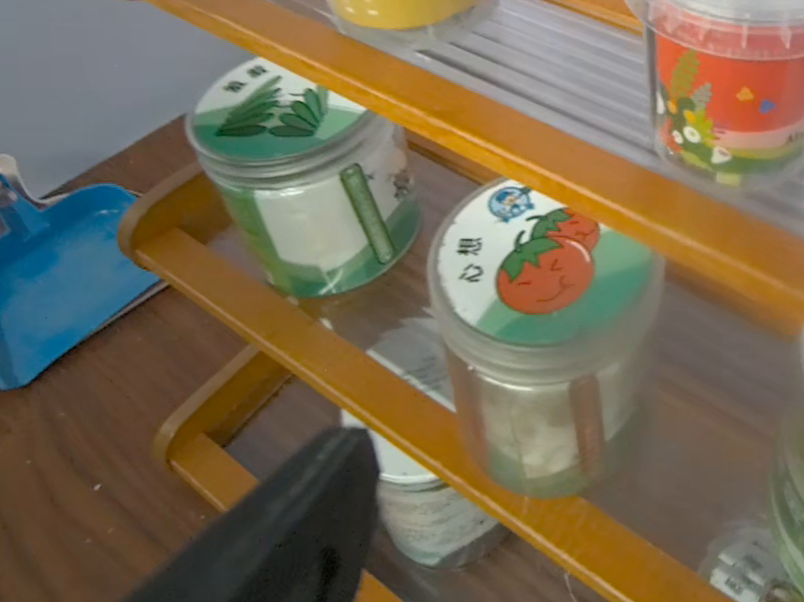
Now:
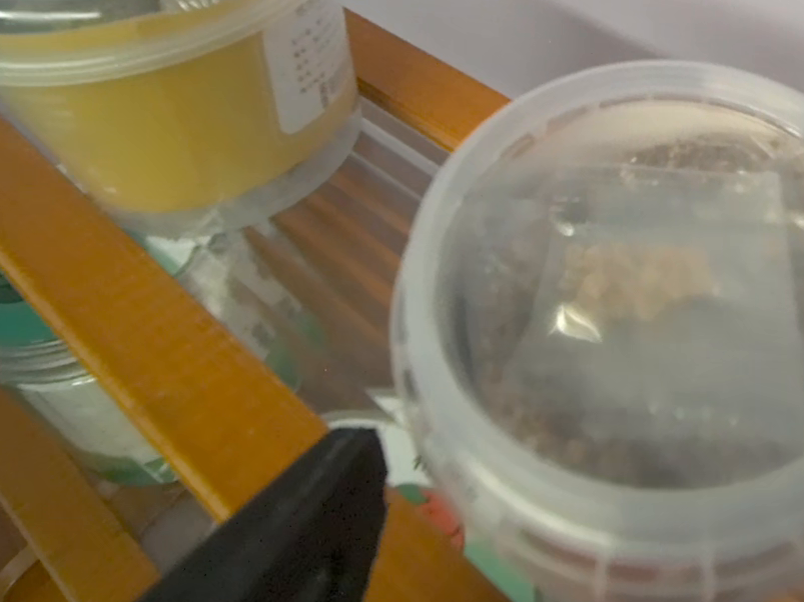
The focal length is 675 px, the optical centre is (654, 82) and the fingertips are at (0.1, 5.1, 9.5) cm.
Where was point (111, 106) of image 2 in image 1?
out of view
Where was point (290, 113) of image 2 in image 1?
out of view
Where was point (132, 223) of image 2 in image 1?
[375, 40]
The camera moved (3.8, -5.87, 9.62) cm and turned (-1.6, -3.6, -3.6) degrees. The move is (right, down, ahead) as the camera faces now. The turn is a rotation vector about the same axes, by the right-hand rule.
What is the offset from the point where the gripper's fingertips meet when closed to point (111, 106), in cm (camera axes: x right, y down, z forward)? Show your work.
Same point in image 1: out of view, so can't triangulate
Depth by eye ≈ 13.4 cm
Right of the camera = (x - centre x) · depth / focal length = (111 - 654) · 13.4 / 675 = -10.8 cm
Down from the camera = (y - centre y) · depth / focal length = (106 - 82) · 13.4 / 675 = 0.5 cm
Offset = (right, down, depth) - fingertips = (-10.8, 0.5, 13.4) - (0.1, 5.1, 9.5) = (-10.9, -4.6, 3.9) cm
Between the fingers? no
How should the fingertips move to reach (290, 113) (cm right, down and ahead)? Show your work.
Same point in image 1: out of view, so can't triangulate
Depth by eye ≈ 15.5 cm
Right of the camera = (x - centre x) · depth / focal length = (290 - 654) · 15.5 / 675 = -8.4 cm
Down from the camera = (y - centre y) · depth / focal length = (113 - 82) · 15.5 / 675 = 0.7 cm
Offset = (right, down, depth) - fingertips = (-8.4, 0.7, 15.5) - (0.1, 5.1, 9.5) = (-8.5, -4.4, 6.0) cm
Between the fingers? no
